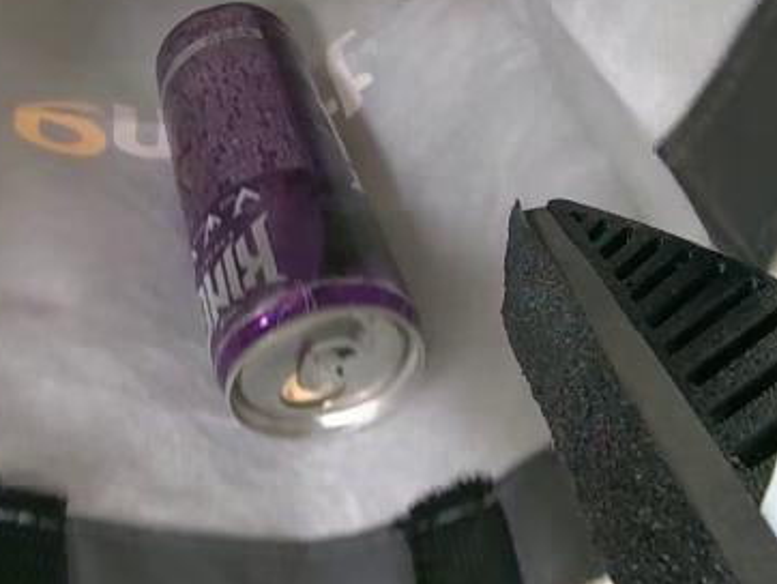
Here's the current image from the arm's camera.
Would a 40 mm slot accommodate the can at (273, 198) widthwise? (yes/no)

no

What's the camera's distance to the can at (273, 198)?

approx. 22.6 cm

